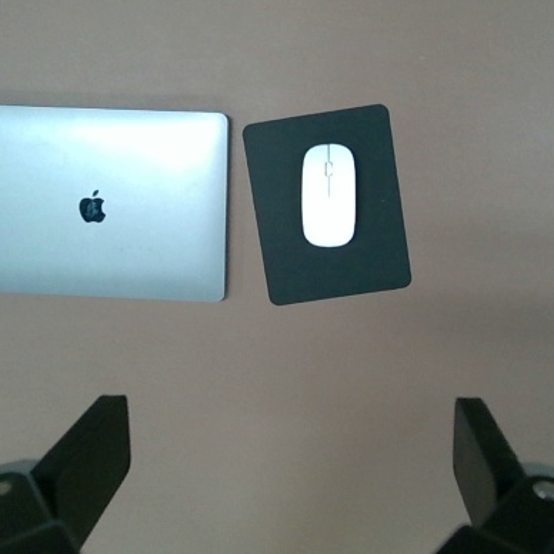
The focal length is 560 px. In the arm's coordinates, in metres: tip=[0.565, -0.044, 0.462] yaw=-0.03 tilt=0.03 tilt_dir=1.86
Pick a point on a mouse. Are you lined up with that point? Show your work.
Mouse: pixel (329, 194)
Where the gripper would land: (320, 247)
Error right in the picture ≈ 0.011 m
Error up in the picture ≈ 0.059 m
Picture right, in the arm's axes = (cos(yaw), sin(yaw)) = (cos(-0.03), sin(-0.03)) = (1.000, -0.030)
Picture up, in the arm's axes = (-sin(yaw), cos(yaw)) = (0.030, 1.000)
Move = error right · picture right + error up · picture up = 0.011 · (1.000, -0.030) + 0.059 · (0.030, 1.000) = (0.013, 0.059) m
Goal = tip + move = (0.565, -0.044) + (0.013, 0.059) = (0.578, 0.015) m
Distance to move = √(0.013² + 0.059²) = 0.060 m
Lined up (within 0.02 m)? 0.060 ≥ 0.02, so no
